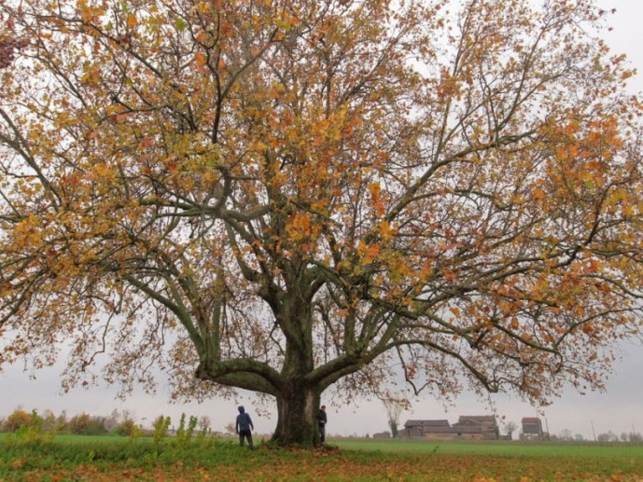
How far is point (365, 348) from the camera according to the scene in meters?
12.9

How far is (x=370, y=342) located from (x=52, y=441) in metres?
8.34

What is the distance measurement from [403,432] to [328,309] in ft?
187

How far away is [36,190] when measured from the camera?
842 centimetres

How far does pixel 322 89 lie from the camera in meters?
13.0

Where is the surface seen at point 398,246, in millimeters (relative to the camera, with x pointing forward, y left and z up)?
(11986, -1697, -124)

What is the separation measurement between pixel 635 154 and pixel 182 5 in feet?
26.7

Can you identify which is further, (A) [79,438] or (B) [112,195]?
(A) [79,438]

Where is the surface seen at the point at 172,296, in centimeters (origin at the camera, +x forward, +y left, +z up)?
(1476, 423, -155)

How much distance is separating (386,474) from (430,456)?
315 inches

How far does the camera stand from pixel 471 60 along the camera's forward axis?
1347 cm

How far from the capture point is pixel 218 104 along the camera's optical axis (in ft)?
28.1

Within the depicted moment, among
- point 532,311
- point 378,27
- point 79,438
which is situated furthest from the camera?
point 79,438

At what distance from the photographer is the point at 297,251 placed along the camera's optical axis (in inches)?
383

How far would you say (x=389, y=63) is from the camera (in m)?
13.8

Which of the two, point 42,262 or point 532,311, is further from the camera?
point 532,311

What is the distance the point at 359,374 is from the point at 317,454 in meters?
5.03

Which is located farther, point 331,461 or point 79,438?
point 79,438

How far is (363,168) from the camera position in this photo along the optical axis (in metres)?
10.3

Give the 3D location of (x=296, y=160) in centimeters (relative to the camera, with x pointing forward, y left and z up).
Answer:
(893, 44, 135)

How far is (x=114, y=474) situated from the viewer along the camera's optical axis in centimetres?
943

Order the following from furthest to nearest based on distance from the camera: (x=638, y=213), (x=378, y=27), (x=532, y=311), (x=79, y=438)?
(x=79, y=438) → (x=378, y=27) → (x=532, y=311) → (x=638, y=213)

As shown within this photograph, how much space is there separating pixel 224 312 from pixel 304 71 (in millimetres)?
7234
